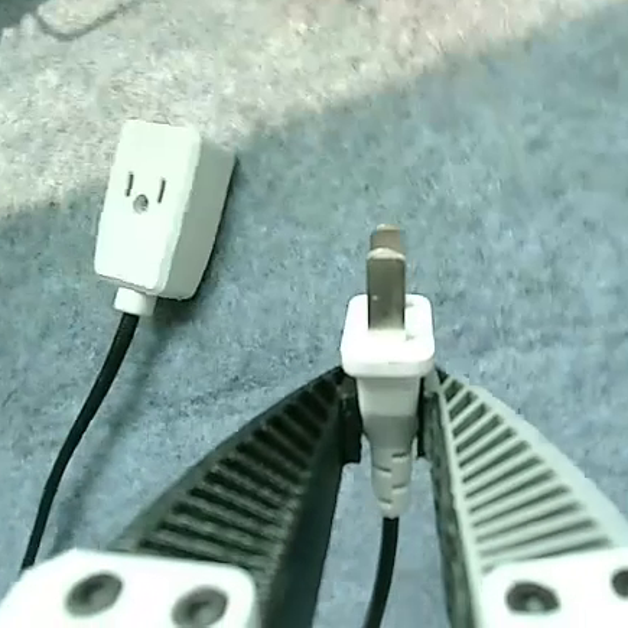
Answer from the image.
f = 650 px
### If I'm looking through this camera, how far away is the white outlet socket at (163, 208) (mm)? Leave out the unit.
190

### Looking at this picture, how long is the white outlet socket at (163, 208) (mm)? Leave out the unit.
57

### Give me the range from the camera to the white two-prong plug at (387, 348). (in mm) Leave out the unit.
111

